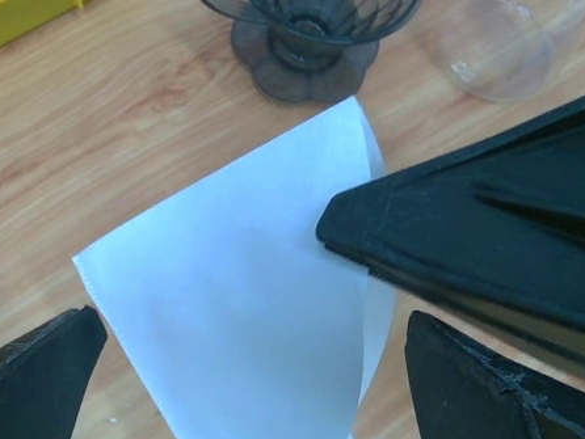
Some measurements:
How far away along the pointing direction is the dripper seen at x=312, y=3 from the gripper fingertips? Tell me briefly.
Estimated 26.7 cm.

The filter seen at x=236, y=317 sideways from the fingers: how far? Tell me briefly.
0.3 cm left.

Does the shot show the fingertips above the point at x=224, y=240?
No.

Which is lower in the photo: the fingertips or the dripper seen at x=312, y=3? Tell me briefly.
In the photo, the fingertips appear lower than the dripper seen at x=312, y=3.

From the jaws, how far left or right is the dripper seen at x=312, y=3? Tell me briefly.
Around 3.9 cm right.

